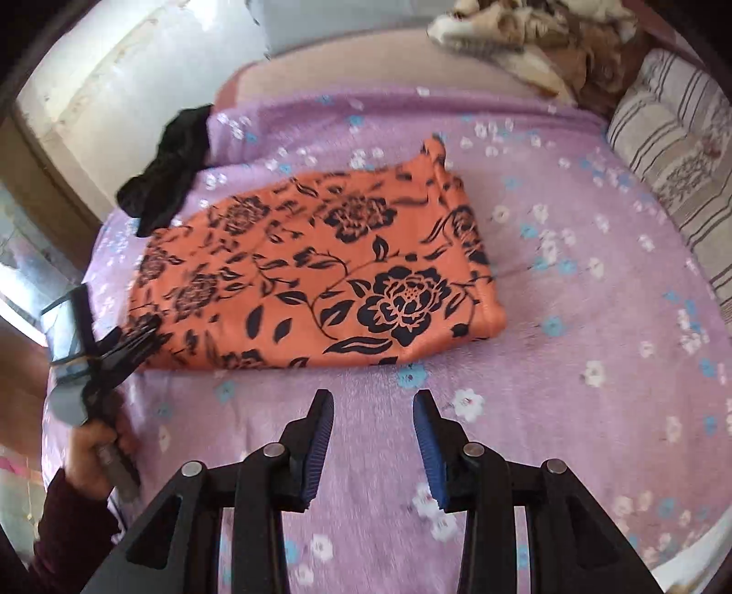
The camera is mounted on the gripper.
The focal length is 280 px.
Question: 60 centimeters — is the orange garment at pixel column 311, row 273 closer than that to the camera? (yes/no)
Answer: Yes.

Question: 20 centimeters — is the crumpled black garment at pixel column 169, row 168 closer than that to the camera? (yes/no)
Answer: No.

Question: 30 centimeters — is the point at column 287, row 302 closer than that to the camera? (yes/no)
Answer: Yes.

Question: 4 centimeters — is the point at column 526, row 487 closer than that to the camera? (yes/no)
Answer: No.

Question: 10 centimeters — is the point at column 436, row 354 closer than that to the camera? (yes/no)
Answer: No.

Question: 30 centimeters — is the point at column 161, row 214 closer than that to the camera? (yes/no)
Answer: No.

